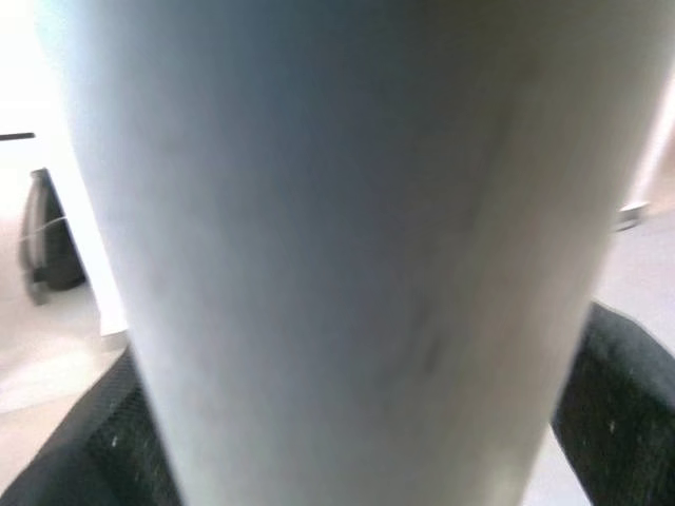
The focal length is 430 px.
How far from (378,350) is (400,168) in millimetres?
22

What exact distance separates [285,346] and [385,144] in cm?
2.7

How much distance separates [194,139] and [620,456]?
7.4cm

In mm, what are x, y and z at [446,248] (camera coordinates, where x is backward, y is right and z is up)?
(-46, 11, 0)

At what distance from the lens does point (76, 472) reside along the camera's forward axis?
0.055 metres

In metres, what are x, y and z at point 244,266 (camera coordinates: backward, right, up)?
(-0.051, -0.012, -0.002)

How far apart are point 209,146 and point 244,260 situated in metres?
0.014

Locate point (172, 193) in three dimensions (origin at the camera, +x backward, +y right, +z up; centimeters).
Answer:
(-5.5, -2.2, 0.7)

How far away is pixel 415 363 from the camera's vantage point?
51mm

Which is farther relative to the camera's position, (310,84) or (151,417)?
(151,417)

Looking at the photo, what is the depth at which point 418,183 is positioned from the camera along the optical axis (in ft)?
0.144

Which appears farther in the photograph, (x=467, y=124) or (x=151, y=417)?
(x=151, y=417)

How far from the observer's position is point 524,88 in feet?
0.140

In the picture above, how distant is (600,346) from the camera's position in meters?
0.060

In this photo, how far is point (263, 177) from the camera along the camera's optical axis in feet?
0.152

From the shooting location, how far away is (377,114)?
0.138 ft

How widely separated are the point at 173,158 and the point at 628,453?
0.246 feet

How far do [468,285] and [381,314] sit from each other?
0.035ft

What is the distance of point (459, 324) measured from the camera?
5.0 centimetres

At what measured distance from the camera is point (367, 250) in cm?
4.6
